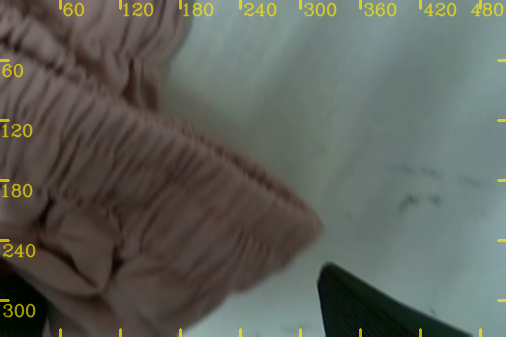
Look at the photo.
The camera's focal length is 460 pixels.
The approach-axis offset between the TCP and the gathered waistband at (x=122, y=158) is 6 mm.
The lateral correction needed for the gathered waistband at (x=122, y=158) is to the left.
